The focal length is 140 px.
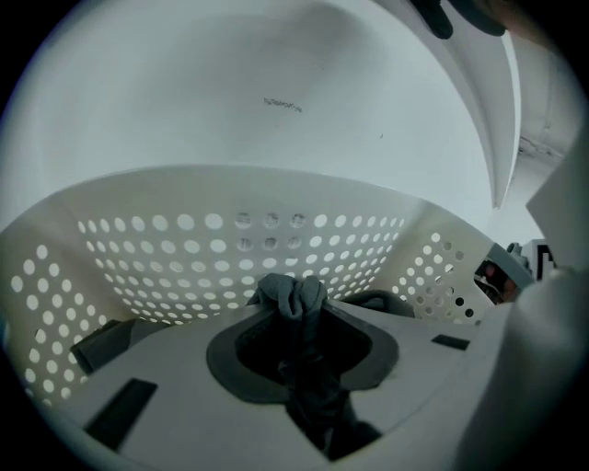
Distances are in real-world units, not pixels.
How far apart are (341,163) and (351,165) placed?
0.062ft

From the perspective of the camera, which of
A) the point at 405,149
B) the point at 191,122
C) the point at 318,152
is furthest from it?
the point at 405,149

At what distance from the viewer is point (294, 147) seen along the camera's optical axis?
17.3cm

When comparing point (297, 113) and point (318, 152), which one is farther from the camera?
point (318, 152)

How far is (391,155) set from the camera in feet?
0.71

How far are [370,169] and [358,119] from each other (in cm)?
9.0

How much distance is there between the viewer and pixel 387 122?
17.9 centimetres

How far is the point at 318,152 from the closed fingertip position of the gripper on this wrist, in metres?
0.19

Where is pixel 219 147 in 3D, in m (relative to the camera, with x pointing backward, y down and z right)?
(-0.145, -0.111, -0.097)

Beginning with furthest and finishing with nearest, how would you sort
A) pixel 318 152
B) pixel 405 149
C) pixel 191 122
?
1. pixel 405 149
2. pixel 318 152
3. pixel 191 122

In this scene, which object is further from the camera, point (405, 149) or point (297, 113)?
point (405, 149)

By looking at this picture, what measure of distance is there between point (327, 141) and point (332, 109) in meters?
0.05

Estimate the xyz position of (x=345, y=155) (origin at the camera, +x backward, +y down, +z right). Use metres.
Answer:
(-0.197, -0.128, 0.078)

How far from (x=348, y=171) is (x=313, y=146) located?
7.4 cm

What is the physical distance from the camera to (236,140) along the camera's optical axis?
147 mm

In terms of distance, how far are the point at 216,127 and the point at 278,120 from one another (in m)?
0.08

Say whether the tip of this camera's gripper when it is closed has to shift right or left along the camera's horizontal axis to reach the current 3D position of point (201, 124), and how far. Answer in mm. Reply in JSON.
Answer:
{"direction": "left", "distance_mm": 124}

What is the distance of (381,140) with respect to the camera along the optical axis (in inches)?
7.69

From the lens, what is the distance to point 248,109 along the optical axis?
0.430ft

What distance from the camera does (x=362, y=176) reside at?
22.3 centimetres

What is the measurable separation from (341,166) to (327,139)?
5.0 centimetres

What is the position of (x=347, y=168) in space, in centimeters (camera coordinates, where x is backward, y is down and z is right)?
(-21.0, -11.0, 8.4)

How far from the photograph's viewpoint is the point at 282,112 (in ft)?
0.47

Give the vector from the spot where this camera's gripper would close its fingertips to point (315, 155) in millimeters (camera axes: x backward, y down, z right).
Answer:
(-76, -169, 19)

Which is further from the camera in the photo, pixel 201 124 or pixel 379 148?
pixel 379 148
